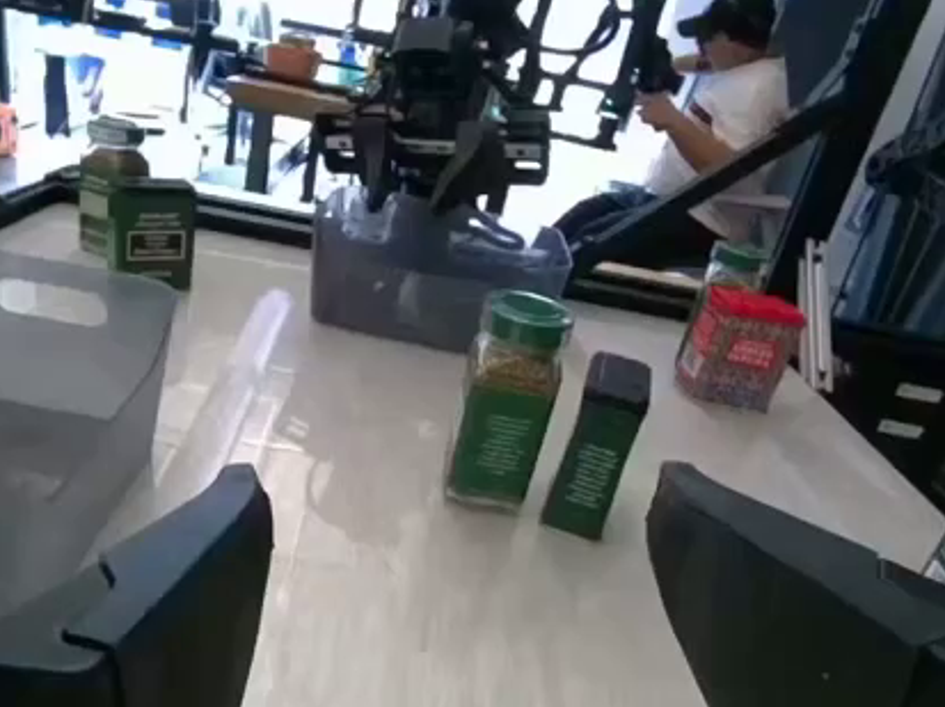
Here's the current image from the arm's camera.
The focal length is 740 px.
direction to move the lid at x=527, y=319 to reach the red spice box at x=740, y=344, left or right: right
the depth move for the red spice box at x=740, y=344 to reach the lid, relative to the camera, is closer
